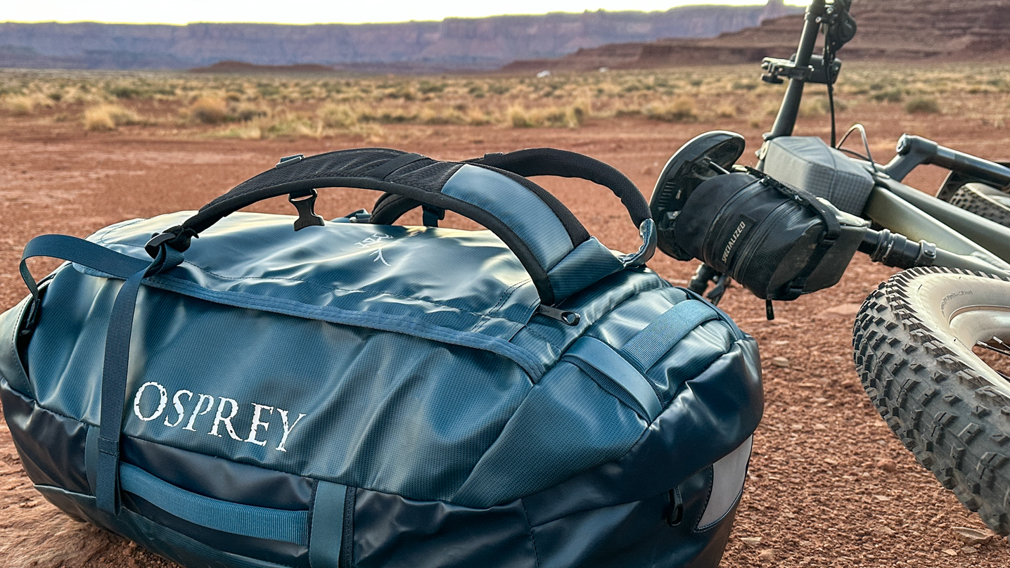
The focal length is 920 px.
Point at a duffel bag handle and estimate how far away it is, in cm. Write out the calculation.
Pixel: (454, 192)
Endpoints: (207, 204), (652, 245)
Apparent span = √((652 - 207)² + (245 - 204)²) = 447 px
Physical span ≈ 37.1 cm
Depth = focal length × physical span / apparent span = 920 × 37.1 / 447 = 76.4 cm
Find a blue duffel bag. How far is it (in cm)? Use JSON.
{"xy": [398, 407], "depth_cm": 70.0}
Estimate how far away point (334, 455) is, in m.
0.708
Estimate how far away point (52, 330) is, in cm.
84.8
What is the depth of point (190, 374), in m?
0.770
